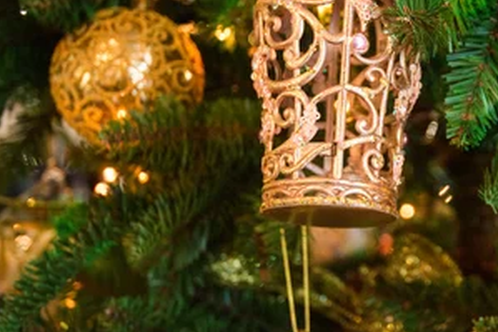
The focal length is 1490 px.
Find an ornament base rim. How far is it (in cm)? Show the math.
Position in the image: (327, 212)
Endpoints: (262, 209), (395, 217)
Span in pixels = √((395 - 262)² + (217 - 209)²) = 133 px
Physical span ≈ 5.6 cm
Distance = focal length × physical span / span in pixels = 1490 × 5.6 / 133 = 62.7 cm
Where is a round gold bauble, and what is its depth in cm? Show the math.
Position in the image: (122, 69)
Endpoints: (50, 90), (194, 45)
Span in pixels = √((194 - 50)² + (90 - 45)²) = 151 px
Physical span ≈ 7.5 cm
Distance = focal length × physical span / span in pixels = 1490 × 7.5 / 151 = 74.0 cm
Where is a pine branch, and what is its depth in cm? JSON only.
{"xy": [485, 72], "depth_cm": 58.6}
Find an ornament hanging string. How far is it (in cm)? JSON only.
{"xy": [290, 279], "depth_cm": 74.0}
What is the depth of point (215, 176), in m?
0.716
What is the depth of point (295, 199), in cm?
60.3
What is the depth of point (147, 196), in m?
0.723
